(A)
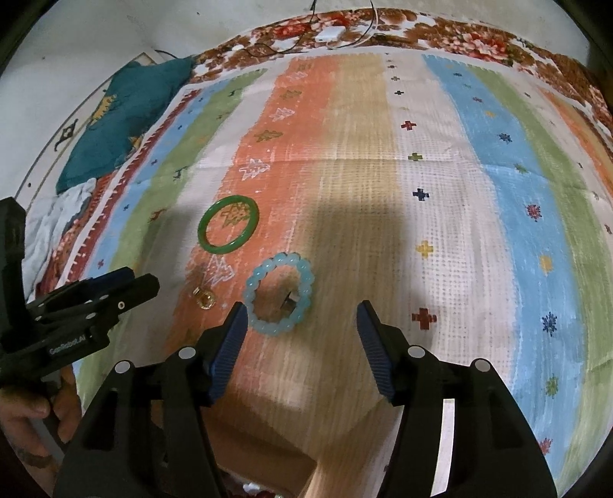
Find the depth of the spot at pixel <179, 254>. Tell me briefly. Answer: Estimated at 243 mm.
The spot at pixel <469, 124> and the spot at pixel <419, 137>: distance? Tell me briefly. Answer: The distance is about 94 mm.
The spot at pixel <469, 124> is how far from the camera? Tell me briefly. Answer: About 228 mm from the camera.
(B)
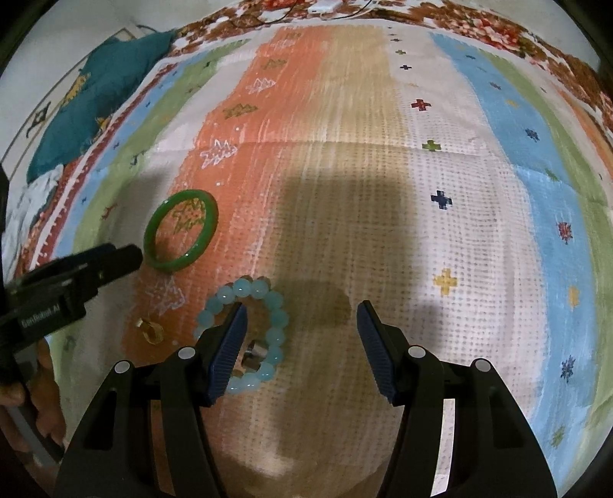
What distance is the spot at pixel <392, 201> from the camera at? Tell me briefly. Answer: The camera is 148 mm from the spot at pixel <392, 201>.
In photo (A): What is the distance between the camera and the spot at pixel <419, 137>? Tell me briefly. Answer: About 236 mm from the camera.
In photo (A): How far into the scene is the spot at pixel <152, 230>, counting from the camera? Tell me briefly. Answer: Roughly 278 mm from the viewpoint.
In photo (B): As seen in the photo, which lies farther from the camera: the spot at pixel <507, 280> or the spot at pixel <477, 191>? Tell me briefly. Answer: I'd go with the spot at pixel <477, 191>.
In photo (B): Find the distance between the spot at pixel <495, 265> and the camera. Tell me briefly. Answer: Roughly 116 mm from the viewpoint.
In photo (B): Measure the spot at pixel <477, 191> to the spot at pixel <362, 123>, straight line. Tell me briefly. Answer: Around 112 mm.
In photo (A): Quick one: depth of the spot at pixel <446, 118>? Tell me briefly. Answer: I'd estimate 242 mm.
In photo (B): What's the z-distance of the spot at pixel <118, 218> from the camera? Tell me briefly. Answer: Close to 197 mm.
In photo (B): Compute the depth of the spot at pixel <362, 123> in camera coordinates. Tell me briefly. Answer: About 182 mm.
